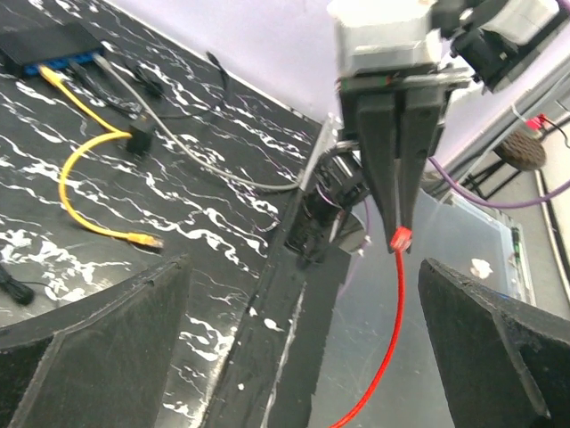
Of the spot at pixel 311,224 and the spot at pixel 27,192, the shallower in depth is the spot at pixel 27,192.
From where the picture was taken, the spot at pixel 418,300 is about sixty-six centimetres away.
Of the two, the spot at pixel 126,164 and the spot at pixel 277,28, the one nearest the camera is the spot at pixel 126,164.
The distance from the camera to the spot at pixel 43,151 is fifty-three centimetres.
